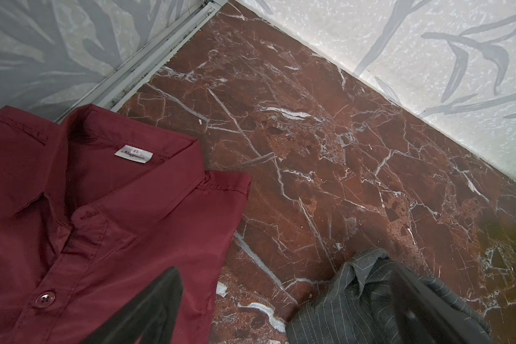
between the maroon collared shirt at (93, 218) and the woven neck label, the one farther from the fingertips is the woven neck label.
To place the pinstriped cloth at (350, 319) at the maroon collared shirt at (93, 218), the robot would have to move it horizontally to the left in the image.
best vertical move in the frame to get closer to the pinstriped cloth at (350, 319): down
